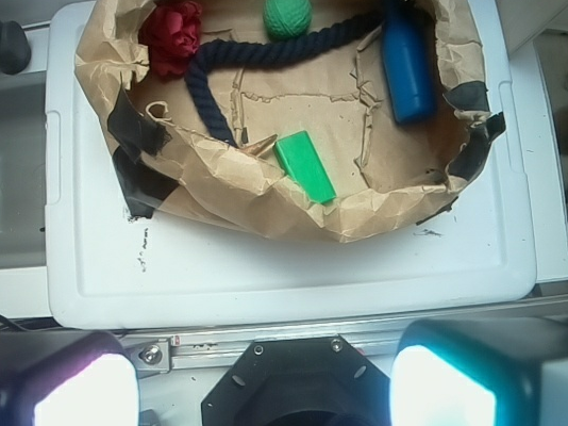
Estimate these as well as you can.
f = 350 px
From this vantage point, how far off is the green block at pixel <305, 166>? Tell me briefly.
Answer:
Roughly 11.1 inches.
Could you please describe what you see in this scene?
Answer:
A crumpled brown paper bag with black tape on it lies open on a white plastic lid, with several objects inside. They include a green block, a dark rope, a blue bottle, a green textured ball and a red flower-like object. Parts of the gripper are visible along the bottom edge, with bright glowing areas on either side.
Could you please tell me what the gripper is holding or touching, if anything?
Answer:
Nothing that can be seen.
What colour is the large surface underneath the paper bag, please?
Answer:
The surface underneath the paper bag is white.
